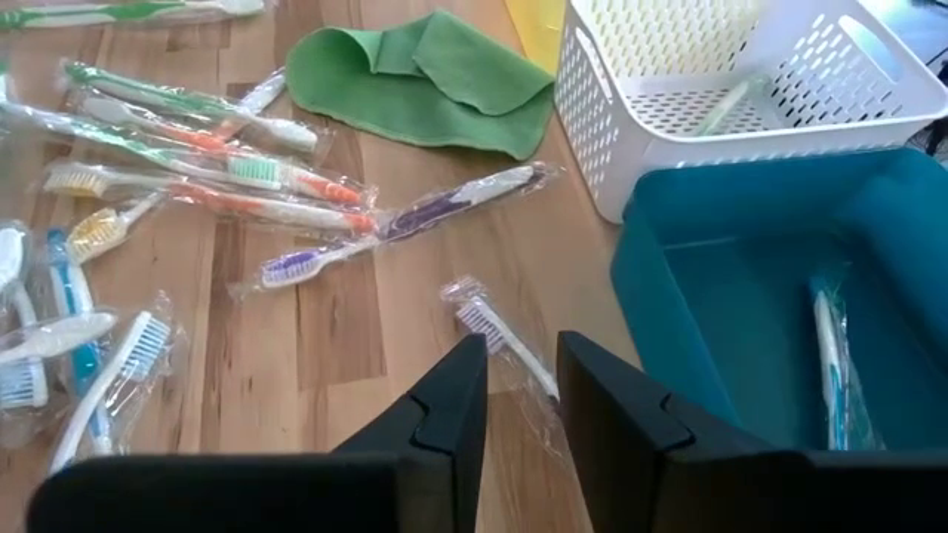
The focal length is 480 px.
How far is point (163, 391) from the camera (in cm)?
22.5
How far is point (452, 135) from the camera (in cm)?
31.8
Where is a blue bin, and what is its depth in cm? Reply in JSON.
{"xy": [738, 228], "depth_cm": 29.6}
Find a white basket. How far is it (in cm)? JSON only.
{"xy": [853, 95], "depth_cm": 30.9}
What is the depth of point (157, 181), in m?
0.276
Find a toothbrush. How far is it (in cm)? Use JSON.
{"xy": [142, 345], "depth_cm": 22.0}
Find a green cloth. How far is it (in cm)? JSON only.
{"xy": [419, 82], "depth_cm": 34.4}
